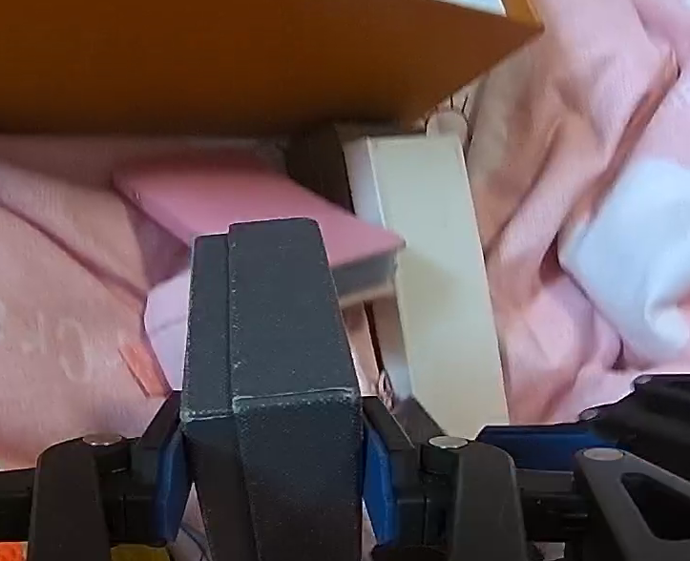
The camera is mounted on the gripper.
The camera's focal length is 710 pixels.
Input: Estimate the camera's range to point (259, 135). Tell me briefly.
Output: Point (259, 135) sits about 32.9cm away.
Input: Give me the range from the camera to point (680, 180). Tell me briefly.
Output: Approximately 36.5cm.
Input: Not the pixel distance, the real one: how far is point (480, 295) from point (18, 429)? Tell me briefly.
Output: Looks like 20.4cm.
